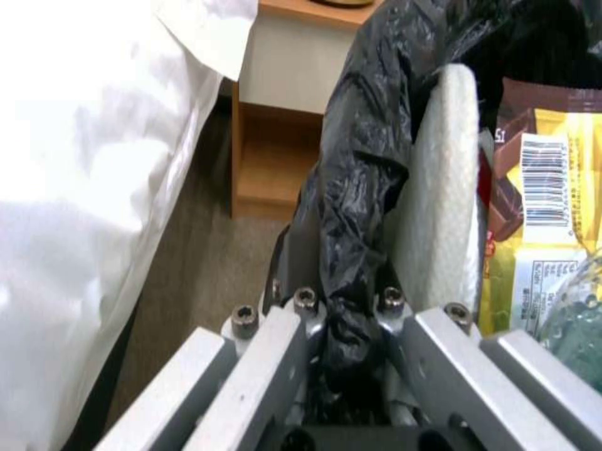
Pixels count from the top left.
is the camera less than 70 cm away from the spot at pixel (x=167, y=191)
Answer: yes
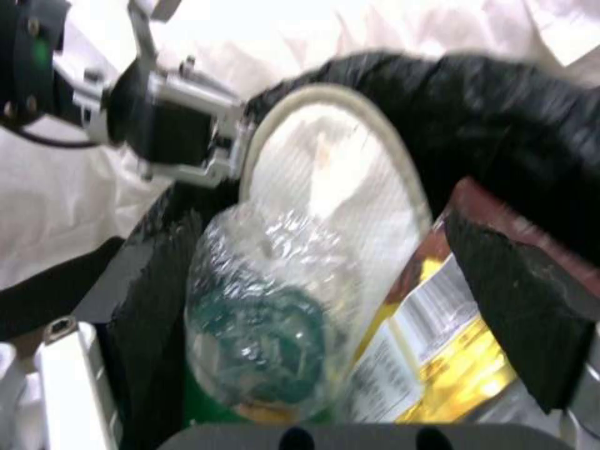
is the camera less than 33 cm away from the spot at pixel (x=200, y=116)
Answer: yes
